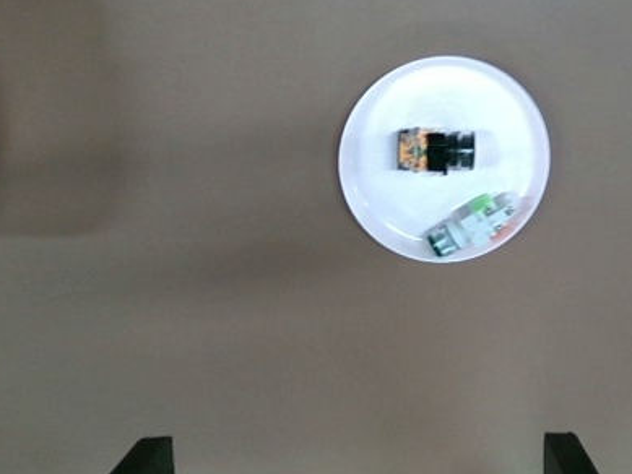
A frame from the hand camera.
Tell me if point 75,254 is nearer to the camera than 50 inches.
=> Yes.
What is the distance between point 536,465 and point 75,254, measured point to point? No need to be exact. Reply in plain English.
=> Estimated: 20 inches.
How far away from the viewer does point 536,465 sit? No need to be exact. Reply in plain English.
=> It's 26 inches away.
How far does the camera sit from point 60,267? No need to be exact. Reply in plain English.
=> Looks like 25 inches.
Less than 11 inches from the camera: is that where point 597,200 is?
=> No.
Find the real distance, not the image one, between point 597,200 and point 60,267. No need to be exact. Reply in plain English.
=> Roughly 20 inches in a straight line.
